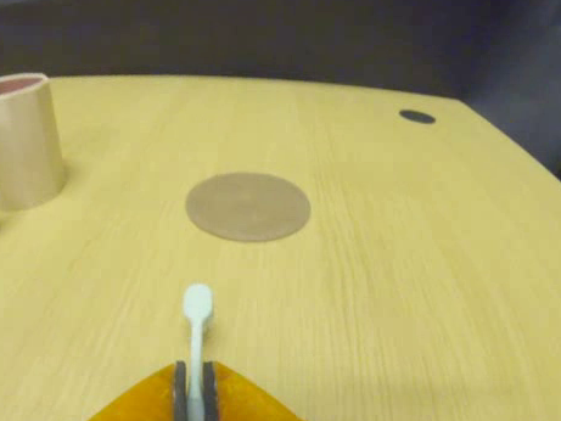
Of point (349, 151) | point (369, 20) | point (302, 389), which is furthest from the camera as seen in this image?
point (369, 20)

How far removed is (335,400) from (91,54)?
0.706 metres

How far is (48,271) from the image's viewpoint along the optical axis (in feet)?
0.669

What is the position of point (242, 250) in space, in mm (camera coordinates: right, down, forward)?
(-24, 29, 246)

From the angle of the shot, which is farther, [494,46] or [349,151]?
[494,46]

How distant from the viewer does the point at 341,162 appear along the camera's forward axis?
0.369 m

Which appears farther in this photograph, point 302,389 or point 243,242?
point 243,242

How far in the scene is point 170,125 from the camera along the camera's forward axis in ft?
1.365

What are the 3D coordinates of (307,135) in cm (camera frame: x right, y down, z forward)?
(3.1, -9.3, 42.1)

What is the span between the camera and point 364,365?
17.9cm

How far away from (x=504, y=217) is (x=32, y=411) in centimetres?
37.5

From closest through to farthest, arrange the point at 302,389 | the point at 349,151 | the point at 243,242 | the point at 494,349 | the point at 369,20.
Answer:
the point at 302,389 → the point at 494,349 → the point at 243,242 → the point at 349,151 → the point at 369,20

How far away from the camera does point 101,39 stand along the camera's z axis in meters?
0.572

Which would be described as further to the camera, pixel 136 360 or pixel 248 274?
pixel 248 274

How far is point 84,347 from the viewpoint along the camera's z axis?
16.5cm

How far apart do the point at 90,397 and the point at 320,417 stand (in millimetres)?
104

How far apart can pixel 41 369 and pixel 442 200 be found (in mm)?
328

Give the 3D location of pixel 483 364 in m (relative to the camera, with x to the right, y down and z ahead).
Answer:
(0.118, 0.096, 0.181)

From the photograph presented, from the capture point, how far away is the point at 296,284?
0.225 meters

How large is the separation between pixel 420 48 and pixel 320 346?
1.918 feet

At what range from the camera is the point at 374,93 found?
0.612m

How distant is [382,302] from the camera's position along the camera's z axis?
8.61 inches

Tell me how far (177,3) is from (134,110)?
0.249 m
